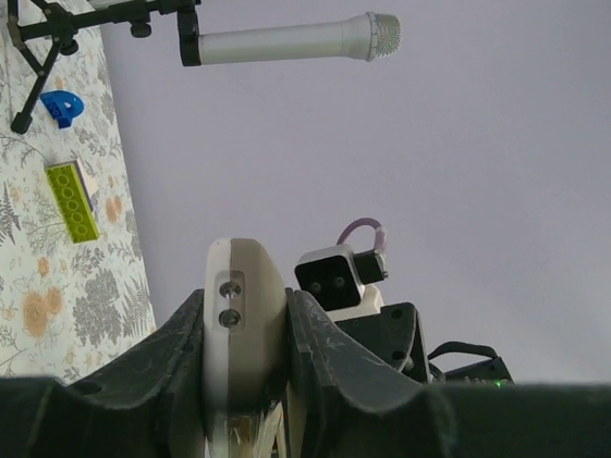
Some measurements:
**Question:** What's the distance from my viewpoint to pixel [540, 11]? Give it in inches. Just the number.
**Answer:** 33.1

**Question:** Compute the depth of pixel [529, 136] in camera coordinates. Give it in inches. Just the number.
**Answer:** 33.3

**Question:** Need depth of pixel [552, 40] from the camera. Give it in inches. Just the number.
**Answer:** 33.2

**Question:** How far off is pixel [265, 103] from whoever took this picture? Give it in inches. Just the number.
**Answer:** 33.0

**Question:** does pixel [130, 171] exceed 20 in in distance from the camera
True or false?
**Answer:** True.

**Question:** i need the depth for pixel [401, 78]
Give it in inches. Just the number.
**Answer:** 33.1

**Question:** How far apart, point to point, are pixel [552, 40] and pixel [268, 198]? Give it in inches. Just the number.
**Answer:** 21.8

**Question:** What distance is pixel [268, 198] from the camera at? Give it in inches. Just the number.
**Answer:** 33.1

